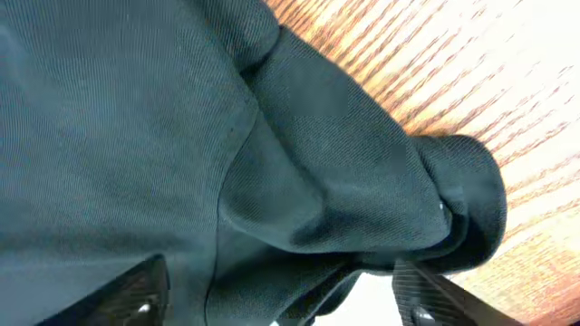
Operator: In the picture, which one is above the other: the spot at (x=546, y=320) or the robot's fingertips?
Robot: the robot's fingertips
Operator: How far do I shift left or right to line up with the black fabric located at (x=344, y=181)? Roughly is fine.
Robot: 24mm to the right
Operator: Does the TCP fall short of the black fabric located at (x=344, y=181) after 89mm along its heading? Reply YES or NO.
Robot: NO
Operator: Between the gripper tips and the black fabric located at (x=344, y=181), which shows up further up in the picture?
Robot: the black fabric located at (x=344, y=181)
